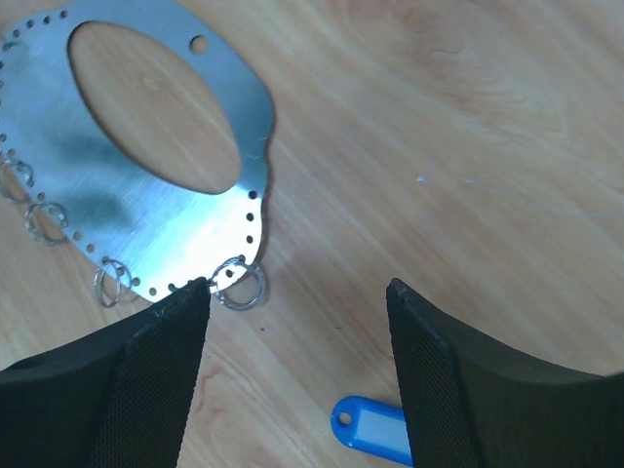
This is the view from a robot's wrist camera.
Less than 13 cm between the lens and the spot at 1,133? no
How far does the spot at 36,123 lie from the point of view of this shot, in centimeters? 20.9
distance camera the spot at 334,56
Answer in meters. 0.180
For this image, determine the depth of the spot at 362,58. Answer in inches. 7.0
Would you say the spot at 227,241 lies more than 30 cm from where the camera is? no
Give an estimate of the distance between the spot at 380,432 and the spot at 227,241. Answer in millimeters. 106
